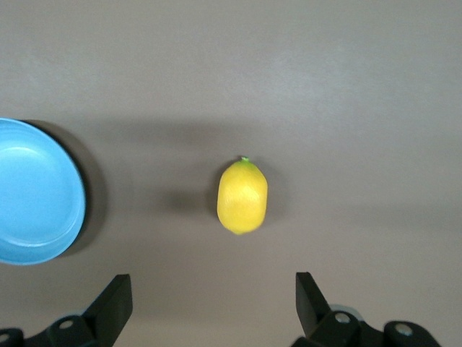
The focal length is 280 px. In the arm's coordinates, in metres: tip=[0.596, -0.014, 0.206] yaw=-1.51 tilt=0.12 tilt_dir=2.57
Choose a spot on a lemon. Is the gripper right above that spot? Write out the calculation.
Lemon: at (242, 189)
Going straight down, the gripper lands at: (230, 200)
Offset right in the image ≈ 0.014 m
Offset up in the image ≈ 0.012 m
Image right, in the arm's axes = (cos(yaw), sin(yaw)) = (cos(-1.51), sin(-1.51)) = (0.061, -0.998)
Image up, in the arm's axes = (-sin(yaw), cos(yaw)) = (0.998, 0.061)
Move = offset right × image right + offset up × image up = 0.014 × (0.061, -0.998) + 0.012 × (0.998, 0.061) = (0.013, -0.013) m
New position = tip + move = (0.596, -0.014) + (0.013, -0.013) = (0.609, -0.027) m
Length of the move = √(0.013² + (-0.013)²) = 0.018 m
Lined up (within 0.02 m)? 0.018 < 0.02, so yes
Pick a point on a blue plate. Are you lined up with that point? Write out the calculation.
Blue plate: at (42, 191)
Going straight down, the gripper lands at: (230, 200)
Offset right in the image ≈ -0.257 m
Offset up in the image ≈ -0.004 m
Image right, in the arm's axes = (cos(yaw), sin(yaw)) = (cos(-1.51), sin(-1.51)) = (0.061, -0.998)
Image up, in the arm's axes = (-sin(yaw), cos(yaw)) = (0.998, 0.061)
Move = offset right × image right + offset up × image up = -0.257 × (0.061, -0.998) + (-0.004) × (0.998, 0.061) = (-0.020, 0.256) m
New position = tip + move = (0.596, -0.014) + (-0.020, 0.256) = (0.576, 0.242) m
Length of the move = √((-0.020)² + 0.256²) = 0.257 m
Lined up (within 0.02 m)? 0.257 ≥ 0.02, so no
